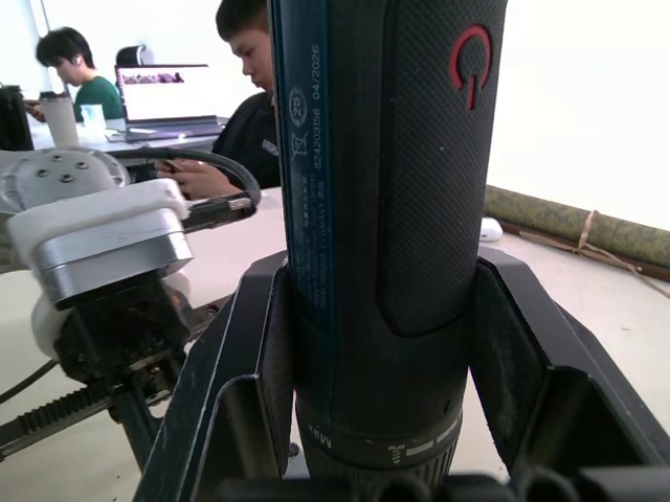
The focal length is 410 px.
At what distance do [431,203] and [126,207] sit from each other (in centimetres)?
10.8

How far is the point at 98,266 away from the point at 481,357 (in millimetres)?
113

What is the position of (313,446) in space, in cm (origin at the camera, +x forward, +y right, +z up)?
(8.9, -0.5, -4.4)

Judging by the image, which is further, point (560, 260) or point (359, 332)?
point (560, 260)

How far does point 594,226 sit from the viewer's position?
0.548 meters

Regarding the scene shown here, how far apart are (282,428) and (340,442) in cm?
1.6

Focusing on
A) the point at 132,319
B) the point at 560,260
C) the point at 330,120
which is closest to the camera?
the point at 330,120

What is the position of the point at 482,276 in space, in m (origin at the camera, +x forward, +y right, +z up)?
(0.076, 0.028, -0.005)

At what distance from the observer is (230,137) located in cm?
101.5

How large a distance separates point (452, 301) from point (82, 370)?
0.143 metres

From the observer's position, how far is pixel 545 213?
0.592 m

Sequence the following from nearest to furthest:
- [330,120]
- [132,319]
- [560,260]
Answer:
[330,120] < [132,319] < [560,260]

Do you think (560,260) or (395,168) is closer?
(395,168)

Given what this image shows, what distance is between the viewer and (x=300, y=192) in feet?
0.222

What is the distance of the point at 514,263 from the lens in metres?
0.078

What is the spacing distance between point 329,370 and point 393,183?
0.038 meters

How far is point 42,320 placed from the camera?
0.466 ft

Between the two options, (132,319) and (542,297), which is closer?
(542,297)

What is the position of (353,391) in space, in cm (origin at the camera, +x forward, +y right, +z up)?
(7.7, 0.3, -2.7)

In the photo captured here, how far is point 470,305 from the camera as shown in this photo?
78 millimetres

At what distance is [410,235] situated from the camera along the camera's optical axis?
6.4 cm

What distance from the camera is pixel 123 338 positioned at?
0.479ft

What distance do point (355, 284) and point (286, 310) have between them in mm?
17
